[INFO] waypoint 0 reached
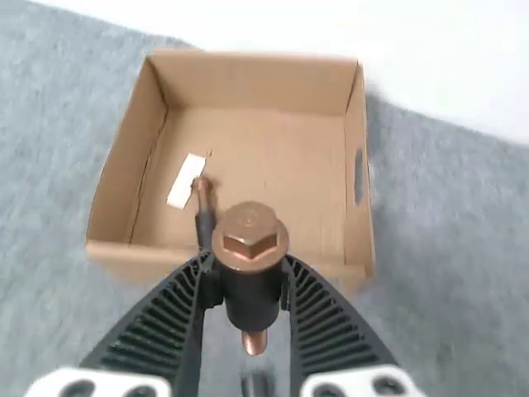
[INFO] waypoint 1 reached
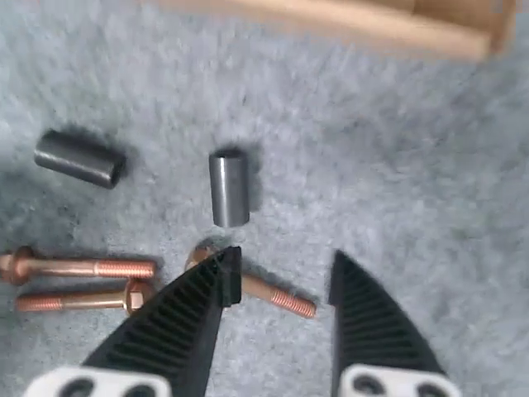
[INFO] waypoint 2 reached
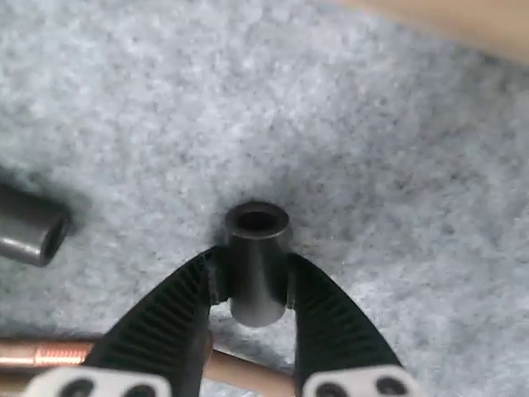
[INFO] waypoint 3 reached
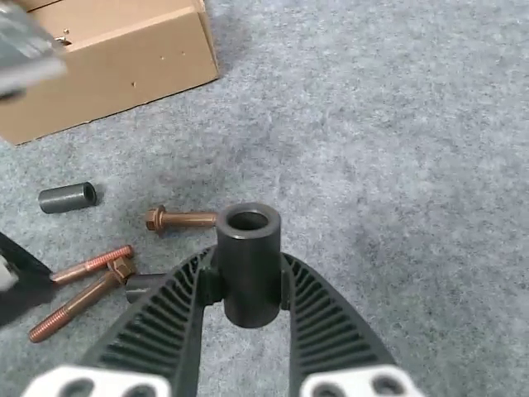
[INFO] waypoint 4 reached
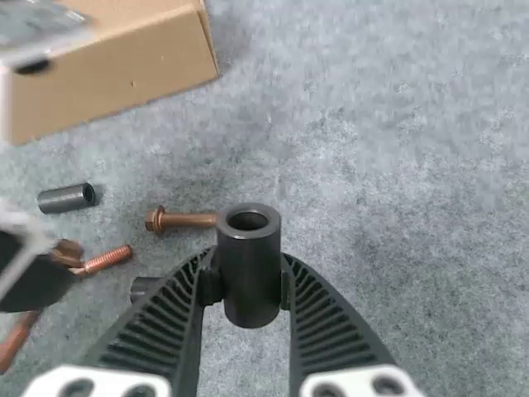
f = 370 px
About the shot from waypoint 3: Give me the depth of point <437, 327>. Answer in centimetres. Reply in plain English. In camera coordinates, point <437, 327> has a depth of 21.6 cm.
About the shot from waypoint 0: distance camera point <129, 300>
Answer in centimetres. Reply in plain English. Along the camera's viewing axis, point <129, 300> is 29.4 cm out.
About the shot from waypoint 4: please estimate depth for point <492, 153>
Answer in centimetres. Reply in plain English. From the lens, point <492, 153> is about 26.1 cm away.
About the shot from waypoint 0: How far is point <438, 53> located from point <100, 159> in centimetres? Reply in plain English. The distance from point <438, 53> to point <100, 159> is 32.3 cm.
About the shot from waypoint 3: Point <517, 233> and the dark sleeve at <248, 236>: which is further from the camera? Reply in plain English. Of the two, point <517, 233> and the dark sleeve at <248, 236>, the farther is point <517, 233>.
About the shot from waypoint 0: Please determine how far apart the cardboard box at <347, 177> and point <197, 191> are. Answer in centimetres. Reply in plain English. Point <197, 191> lies at a distance from the cardboard box at <347, 177> of about 13.7 cm.
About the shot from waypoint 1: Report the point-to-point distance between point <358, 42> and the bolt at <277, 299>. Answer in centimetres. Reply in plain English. Going straight from point <358, 42> to the bolt at <277, 299> covers 13.2 cm.
